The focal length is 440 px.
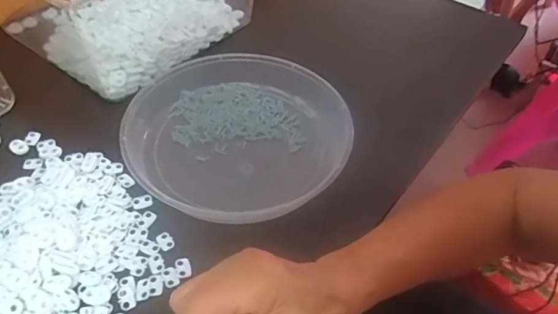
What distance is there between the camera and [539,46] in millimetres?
1529

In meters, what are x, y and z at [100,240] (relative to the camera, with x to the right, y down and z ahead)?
(-0.159, 0.075, 0.390)

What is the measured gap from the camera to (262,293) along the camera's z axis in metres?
0.245

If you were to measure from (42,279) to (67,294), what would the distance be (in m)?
0.024

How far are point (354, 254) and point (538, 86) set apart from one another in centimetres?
176.6

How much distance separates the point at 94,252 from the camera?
1.249ft

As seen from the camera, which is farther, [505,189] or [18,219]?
[18,219]

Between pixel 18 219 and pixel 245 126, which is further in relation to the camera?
pixel 245 126

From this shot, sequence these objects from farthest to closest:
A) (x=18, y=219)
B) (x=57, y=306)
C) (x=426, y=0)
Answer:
(x=426, y=0)
(x=18, y=219)
(x=57, y=306)

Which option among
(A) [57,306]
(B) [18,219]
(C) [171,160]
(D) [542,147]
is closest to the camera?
(A) [57,306]

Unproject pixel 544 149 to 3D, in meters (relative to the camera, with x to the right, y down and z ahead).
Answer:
(0.764, -0.020, 1.256)

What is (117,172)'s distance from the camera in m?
0.452

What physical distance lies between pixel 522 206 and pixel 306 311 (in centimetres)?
20.7

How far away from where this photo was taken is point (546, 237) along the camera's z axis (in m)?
0.346

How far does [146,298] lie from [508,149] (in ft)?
4.049

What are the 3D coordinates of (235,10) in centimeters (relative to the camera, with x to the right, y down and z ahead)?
(-6.5, -21.8, 65.3)

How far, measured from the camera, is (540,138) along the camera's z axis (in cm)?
123.3

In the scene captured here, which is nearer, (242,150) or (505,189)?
(505,189)

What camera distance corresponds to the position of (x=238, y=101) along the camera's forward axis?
20.81 inches

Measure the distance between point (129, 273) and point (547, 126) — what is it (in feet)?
3.938

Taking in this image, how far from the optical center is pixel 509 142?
1.300m

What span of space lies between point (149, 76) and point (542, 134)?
3.695ft

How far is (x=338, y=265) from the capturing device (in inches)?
11.54
